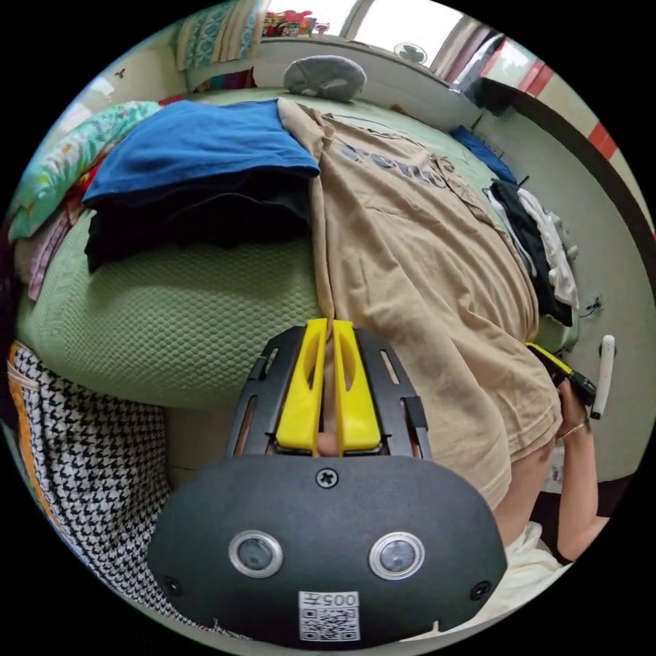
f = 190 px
<question>between the spot at pixel [251, 391] and the spot at pixel [277, 307] which is further from camera</question>
<answer>spot at pixel [277, 307]</answer>
<question>Please compute the straight-line distance between the spot at pixel [198, 184] and the spot at pixel [298, 254]. I need it in metres.</question>
<answer>0.126</answer>
<question>Tell me how far it is between the spot at pixel [243, 329] and the spot at pixel [251, 391]. I need it in metres.</question>
<answer>0.108</answer>
<question>How far is it from the spot at pixel [277, 307] over to the spot at pixel [188, 423]? I need it in metres.</question>
<answer>0.617</answer>
